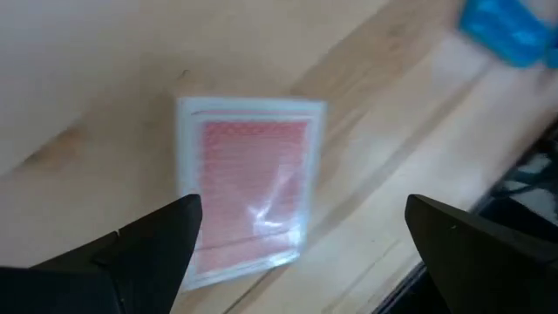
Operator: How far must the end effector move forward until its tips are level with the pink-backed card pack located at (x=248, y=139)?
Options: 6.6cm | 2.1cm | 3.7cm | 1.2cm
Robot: 3.7cm
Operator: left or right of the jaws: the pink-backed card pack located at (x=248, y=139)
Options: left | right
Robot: left
